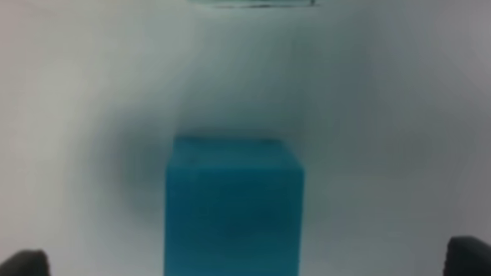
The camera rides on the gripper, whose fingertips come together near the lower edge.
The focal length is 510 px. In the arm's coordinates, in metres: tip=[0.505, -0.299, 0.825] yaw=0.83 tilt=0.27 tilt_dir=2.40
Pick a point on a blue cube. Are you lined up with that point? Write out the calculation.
Blue cube: at (232, 216)
Going straight down, the gripper lands at: (231, 237)
Error right in the picture ≈ 0.000 m
Error up in the picture ≈ 0.006 m
Picture right, in the arm's axes = (cos(yaw), sin(yaw)) = (cos(0.83), sin(0.83)) = (0.675, 0.738)
Picture up, in the arm's axes = (-sin(yaw), cos(yaw)) = (-0.738, 0.675)
Move = error right * picture right + error up * picture up = 0.000 * (0.675, 0.738) + 0.006 * (-0.738, 0.675) = (-0.004, 0.004) m
New position = tip + move = (0.505, -0.299) + (-0.004, 0.004) = (0.501, -0.295) m
Length of the move = sqrt((-0.004)^2 + 0.004^2) = 0.006 m
Lined up (within 0.02 m)? 0.006 < 0.02, so yes
